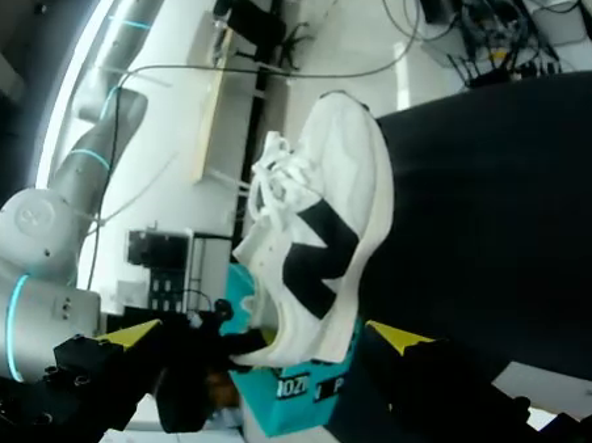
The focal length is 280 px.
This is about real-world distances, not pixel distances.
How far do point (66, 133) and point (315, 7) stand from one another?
3178 millimetres

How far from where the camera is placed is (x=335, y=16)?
2.08m

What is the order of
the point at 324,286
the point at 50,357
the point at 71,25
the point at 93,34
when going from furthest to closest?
the point at 93,34, the point at 71,25, the point at 324,286, the point at 50,357

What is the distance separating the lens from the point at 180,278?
271.4 cm

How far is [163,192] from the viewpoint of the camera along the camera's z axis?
9.480ft

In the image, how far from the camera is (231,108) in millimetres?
3363

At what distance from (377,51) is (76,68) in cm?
312.9

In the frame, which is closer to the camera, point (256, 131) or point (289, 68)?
point (289, 68)

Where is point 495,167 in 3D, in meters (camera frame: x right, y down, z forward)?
(0.286, -0.076, 0.314)

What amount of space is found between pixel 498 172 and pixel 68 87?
3570 mm

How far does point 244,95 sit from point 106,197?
2.21 metres

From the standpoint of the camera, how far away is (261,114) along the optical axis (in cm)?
342.2

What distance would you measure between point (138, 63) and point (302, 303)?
3623 mm

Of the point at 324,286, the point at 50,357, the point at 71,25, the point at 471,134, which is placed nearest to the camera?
the point at 50,357

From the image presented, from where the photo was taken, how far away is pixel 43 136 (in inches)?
73.31

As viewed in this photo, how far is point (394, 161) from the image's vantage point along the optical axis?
49.4cm

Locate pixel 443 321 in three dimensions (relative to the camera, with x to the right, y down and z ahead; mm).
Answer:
(227, 150, 360)

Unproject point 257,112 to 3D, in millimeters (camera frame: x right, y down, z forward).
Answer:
(-490, -1483, 3521)

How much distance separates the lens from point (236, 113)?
3.40 meters

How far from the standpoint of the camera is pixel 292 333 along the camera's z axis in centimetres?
25.1

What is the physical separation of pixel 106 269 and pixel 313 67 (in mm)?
3087

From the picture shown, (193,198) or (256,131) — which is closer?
(193,198)

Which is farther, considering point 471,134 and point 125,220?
point 125,220
